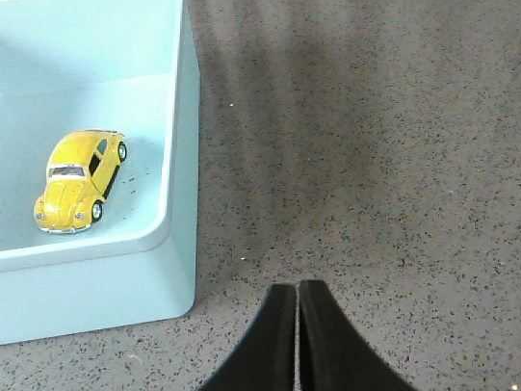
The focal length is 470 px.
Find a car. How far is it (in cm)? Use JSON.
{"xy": [84, 163], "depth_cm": 37.7}
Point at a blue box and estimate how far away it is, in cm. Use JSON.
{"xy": [101, 57], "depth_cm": 49.3}
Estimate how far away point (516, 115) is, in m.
0.433
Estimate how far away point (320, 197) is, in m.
0.383
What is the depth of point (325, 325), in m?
0.090
